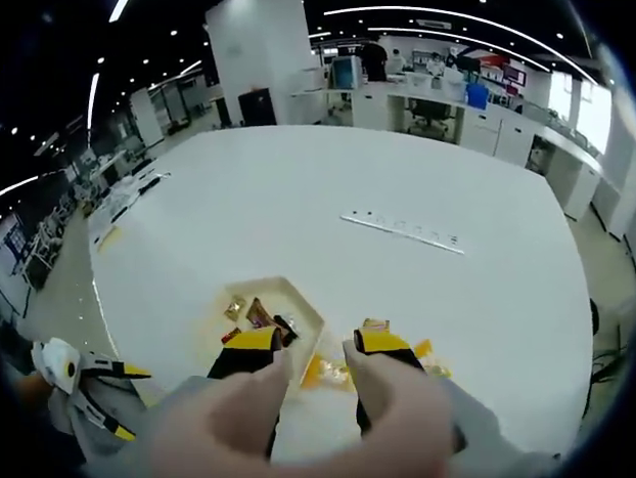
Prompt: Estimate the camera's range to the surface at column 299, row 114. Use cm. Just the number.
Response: 264.0

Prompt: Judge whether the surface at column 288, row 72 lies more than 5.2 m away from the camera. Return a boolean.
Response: false

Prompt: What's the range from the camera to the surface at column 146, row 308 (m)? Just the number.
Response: 0.360

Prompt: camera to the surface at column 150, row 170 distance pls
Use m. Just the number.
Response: 1.066

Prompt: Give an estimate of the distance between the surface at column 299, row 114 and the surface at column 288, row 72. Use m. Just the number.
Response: 0.629

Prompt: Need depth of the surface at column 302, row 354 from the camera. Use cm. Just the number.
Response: 28.0

